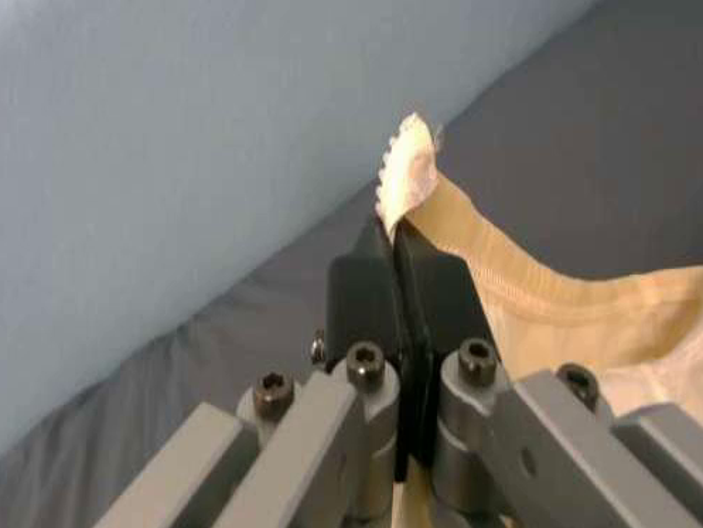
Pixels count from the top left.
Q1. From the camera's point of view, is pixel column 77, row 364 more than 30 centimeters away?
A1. Yes

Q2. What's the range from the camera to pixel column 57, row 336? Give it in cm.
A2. 57.8 centimeters

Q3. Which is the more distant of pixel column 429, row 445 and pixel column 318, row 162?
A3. Pixel column 318, row 162

